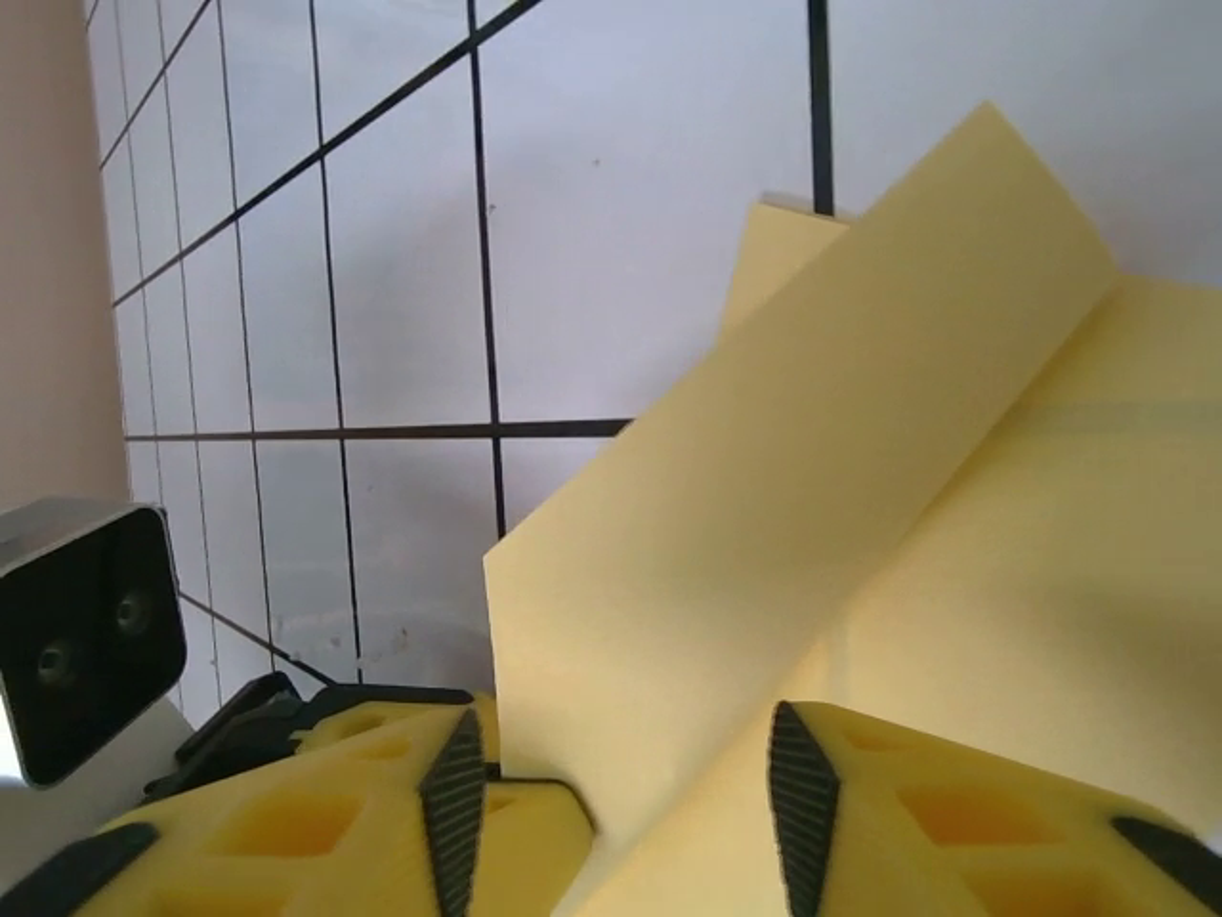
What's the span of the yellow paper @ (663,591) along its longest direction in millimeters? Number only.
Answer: 134
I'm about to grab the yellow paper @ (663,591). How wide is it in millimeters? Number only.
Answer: 40
